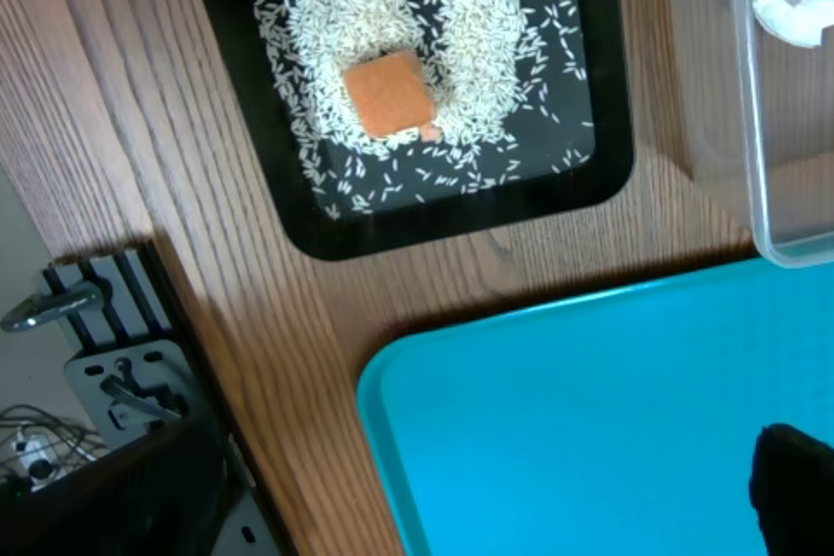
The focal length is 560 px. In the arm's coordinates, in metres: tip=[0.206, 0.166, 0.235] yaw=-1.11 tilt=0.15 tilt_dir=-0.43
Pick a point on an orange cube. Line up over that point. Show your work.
Orange cube: at (384, 82)
Where the gripper would land: (439, 154)
Error right in the picture ≈ -0.027 m
Error up in the picture ≈ 0.041 m
Picture right, in the arm's axes = (cos(yaw), sin(yaw)) = (cos(-1.11), sin(-1.11)) = (0.445, -0.896)
Picture up, in the arm's axes = (-sin(yaw), cos(yaw)) = (0.896, 0.445)
Move = error right × picture right + error up × picture up = -0.027 × (0.445, -0.896) + 0.041 × (0.896, 0.445) = (0.025, 0.042) m
Target = tip + move = (0.206, 0.166) + (0.025, 0.042) = (0.231, 0.208) m
Length of the move = √(0.025² + 0.042²) = 0.049 m
Already lined up (within 0.02 m)? 0.049 ≥ 0.02, so no
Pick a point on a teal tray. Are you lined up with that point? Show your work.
Teal tray: at (564, 416)
Where the gripper would land: (439, 154)
Error right in the picture ≈ 0.084 m
Error up in the picture ≈ -0.187 m
Picture right, in the arm's axes = (cos(yaw), sin(yaw)) = (cos(-1.11), sin(-1.11)) = (0.445, -0.896)
Picture up, in the arm's axes = (-sin(yaw), cos(yaw)) = (0.896, 0.445)
Move = error right × picture right + error up × picture up = 0.084 × (0.445, -0.896) + (-0.187) × (0.896, 0.445) = (-0.130, -0.158) m
Target = tip + move = (0.206, 0.166) + (-0.130, -0.158) = (0.076, 0.008) m
Length of the move = √((-0.130)² + (-0.158)²) = 0.205 m
Lined up (within 0.02 m)? 0.205 ≥ 0.02, so no
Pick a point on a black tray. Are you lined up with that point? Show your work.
Black tray: at (353, 236)
Where the gripper would land: (439, 154)
Error right in the picture ≈ -0.051 m
Error up in the picture ≈ -0.046 m
Picture right, in the arm's axes = (cos(yaw), sin(yaw)) = (cos(-1.11), sin(-1.11)) = (0.445, -0.896)
Picture up, in the arm's axes = (-sin(yaw), cos(yaw)) = (0.896, 0.445)
Move = error right × picture right + error up × picture up = -0.051 × (0.445, -0.896) + (-0.046) × (0.896, 0.445) = (-0.064, 0.025) m
Target = tip + move = (0.206, 0.166) + (-0.064, 0.025) = (0.142, 0.191) m
Length of the move = √((-0.064)² + 0.025²) = 0.069 m
Lined up (within 0.02 m)? 0.069 ≥ 0.02, so no
